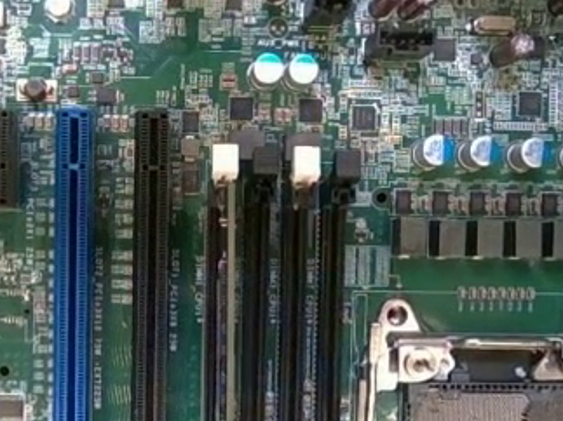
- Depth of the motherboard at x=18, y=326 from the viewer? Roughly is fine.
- The motherboard at x=18, y=326 sits about 7 inches away.
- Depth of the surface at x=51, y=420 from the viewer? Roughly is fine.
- The surface at x=51, y=420 sits about 7 inches away.
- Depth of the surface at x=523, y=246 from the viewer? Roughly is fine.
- The surface at x=523, y=246 sits about 8 inches away.
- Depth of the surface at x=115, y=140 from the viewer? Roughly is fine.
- The surface at x=115, y=140 sits about 7 inches away.
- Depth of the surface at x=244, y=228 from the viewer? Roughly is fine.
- The surface at x=244, y=228 sits about 7 inches away.
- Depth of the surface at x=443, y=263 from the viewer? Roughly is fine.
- The surface at x=443, y=263 sits about 8 inches away.
